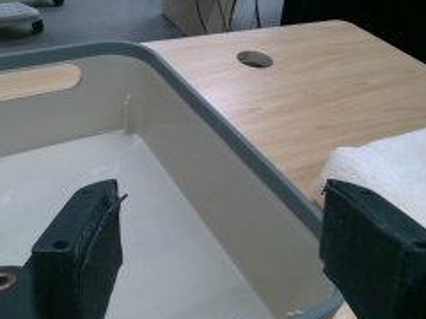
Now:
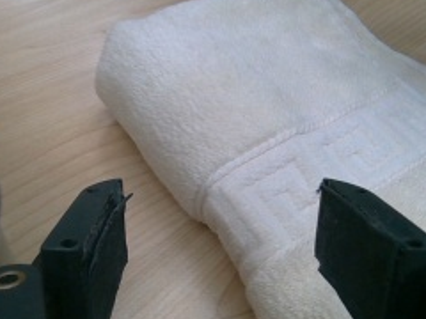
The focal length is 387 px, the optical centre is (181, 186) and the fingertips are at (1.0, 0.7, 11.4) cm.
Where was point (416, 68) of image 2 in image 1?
out of view
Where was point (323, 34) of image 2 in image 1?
out of view
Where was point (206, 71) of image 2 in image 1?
[415, 196]
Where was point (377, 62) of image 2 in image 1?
out of view
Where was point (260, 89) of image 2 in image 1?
out of view
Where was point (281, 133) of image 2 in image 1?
out of view
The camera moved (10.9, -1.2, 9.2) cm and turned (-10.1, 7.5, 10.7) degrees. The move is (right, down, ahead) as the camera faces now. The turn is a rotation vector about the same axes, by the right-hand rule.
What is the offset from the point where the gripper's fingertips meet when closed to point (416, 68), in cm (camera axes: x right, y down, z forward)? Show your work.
Same point in image 1: out of view, so can't triangulate
Depth ≈ 23.5 cm
Right of the camera ≈ 14.4 cm
Down from the camera ≈ -7.3 cm
From the fingertips = (right, down, depth) - fingertips = (14.4, -7.3, 23.5) - (1.0, 0.7, 11.4) = (13.4, -8.0, 12.1) cm
If I closed now, would that point be between the fingertips? no
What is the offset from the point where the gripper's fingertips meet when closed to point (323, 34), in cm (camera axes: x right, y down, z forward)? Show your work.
Same point in image 1: out of view, so can't triangulate
Depth ≈ 23.8 cm
Right of the camera = (x - centre x) * depth / focal length = (323 - 181) * 23.8 / 387 = 8.7 cm
Down from the camera = (y - centre y) * depth / focal length = (34 - 186) * 23.8 / 387 = -9.3 cm
From the fingertips = (right, down, depth) - fingertips = (8.7, -9.3, 23.8) - (1.0, 0.7, 11.4) = (7.7, -10.0, 12.4) cm
If I closed now, would that point be between the fingertips? no
